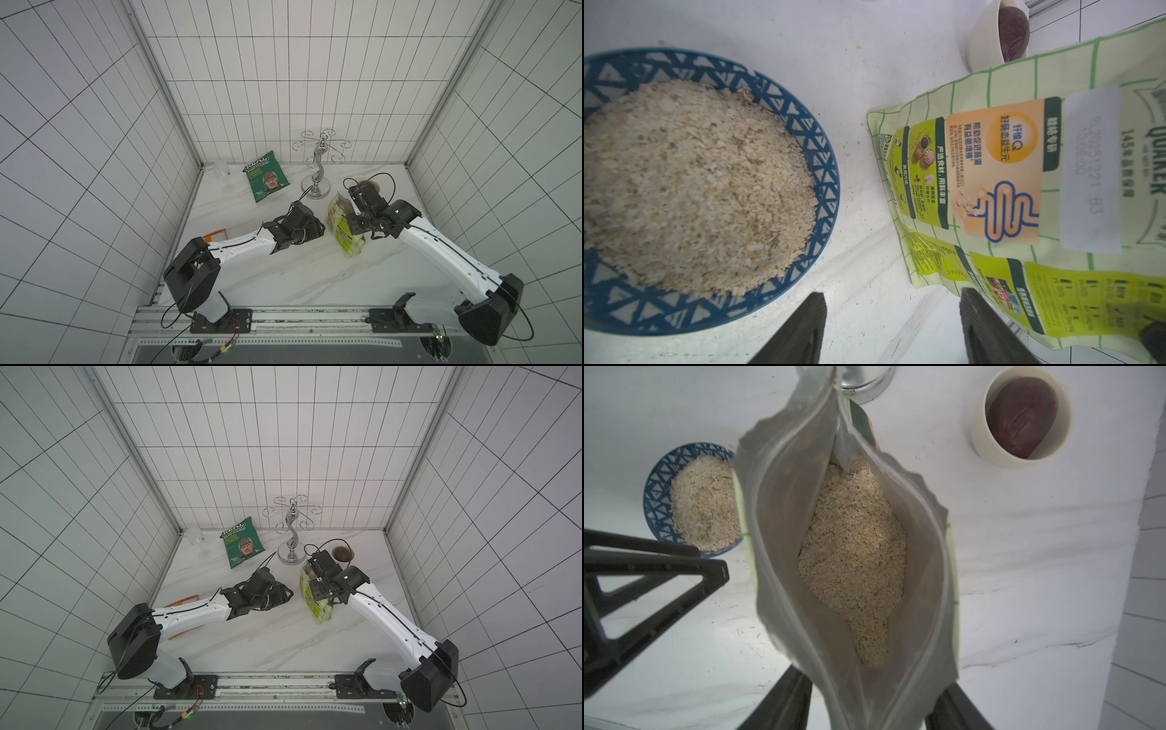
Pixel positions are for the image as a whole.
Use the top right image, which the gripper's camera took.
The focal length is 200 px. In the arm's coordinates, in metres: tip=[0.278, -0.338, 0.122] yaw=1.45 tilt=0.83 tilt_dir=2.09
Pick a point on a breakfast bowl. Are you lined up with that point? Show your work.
Breakfast bowl: pixel (823, 151)
Going straight down, the gripper lands at: (802, 244)
Offset right in the image ≈ -0.005 m (as if seen from straight overhead; perspective puts the point's pixel right of the landing spot)
Offset up in the image ≈ 0.068 m
Image right, in the arm's axes = (cos(yaw), sin(yaw)) = (cos(1.45), sin(1.45)) = (0.121, 0.993)
Image up, in the arm's axes = (-sin(yaw), cos(yaw)) = (-0.993, 0.121)
Move = offset right × image right + offset up × image up = -0.005 × (0.121, 0.993) + 0.068 × (-0.993, 0.121) = (-0.068, 0.003) m
Target = tip + move = (0.278, -0.338) + (-0.068, 0.003) = (0.210, -0.335) m
Length of the move = √((-0.068)² + 0.003²) = 0.068 m
Lined up (within 0.02 m)? 0.068 ≥ 0.02, so no
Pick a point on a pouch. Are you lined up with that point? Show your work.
Pouch: pixel (1025, 188)
Going straight down, the gripper lands at: (802, 244)
Offset right in the image ≈ 0.064 m
Offset up in the image ≈ 0.046 m
Image right, in the arm's axes = (cos(yaw), sin(yaw)) = (cos(1.45), sin(1.45)) = (0.121, 0.993)
Image up, in the arm's axes = (-sin(yaw), cos(yaw)) = (-0.993, 0.121)
Move = offset right × image right + offset up × image up = 0.064 × (0.121, 0.993) + 0.046 × (-0.993, 0.121) = (-0.038, 0.069) m
Target = tip + move = (0.278, -0.338) + (-0.038, 0.069) = (0.240, -0.269) m
Length of the move = √((-0.038)² + 0.069²) = 0.079 m
Lined up (within 0.02 m)? 0.079 ≥ 0.02, so no
